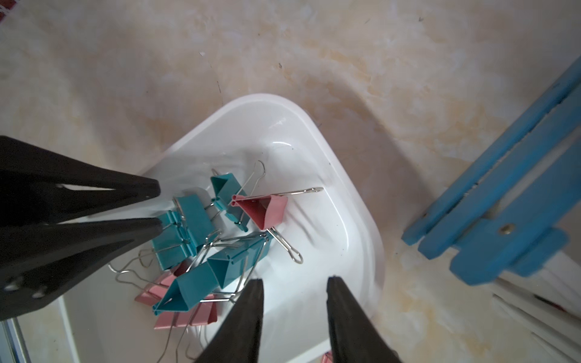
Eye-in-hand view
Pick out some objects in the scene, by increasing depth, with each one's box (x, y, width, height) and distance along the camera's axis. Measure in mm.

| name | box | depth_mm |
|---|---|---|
| teal binder clip | [207, 236, 63, 52] | 155 |
| teal binder clip | [211, 173, 39, 59] | 161 |
| teal binder clip | [153, 262, 65, 54] | 161 |
| pink binder clip | [231, 195, 57, 35] | 179 |
| white plastic tray | [64, 94, 320, 269] | 185 |
| pink binder clip | [154, 294, 63, 36] | 189 |
| pink binder clip | [134, 271, 42, 35] | 202 |

